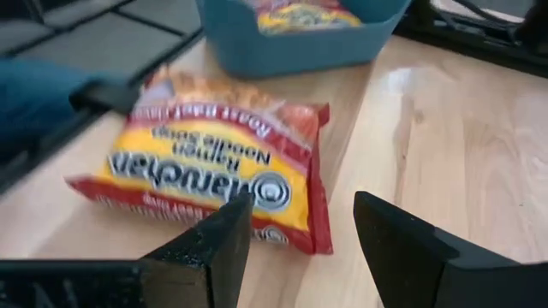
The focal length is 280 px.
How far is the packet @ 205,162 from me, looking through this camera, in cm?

It's about 15.0 centimetres away.

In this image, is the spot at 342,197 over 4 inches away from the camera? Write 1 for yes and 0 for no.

1

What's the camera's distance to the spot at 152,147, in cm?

15.1 centimetres or so.

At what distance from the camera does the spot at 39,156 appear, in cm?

The spot at 39,156 sits about 18.8 centimetres away.

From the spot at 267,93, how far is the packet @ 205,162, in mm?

125 millimetres or so.

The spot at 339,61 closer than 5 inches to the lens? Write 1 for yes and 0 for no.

0

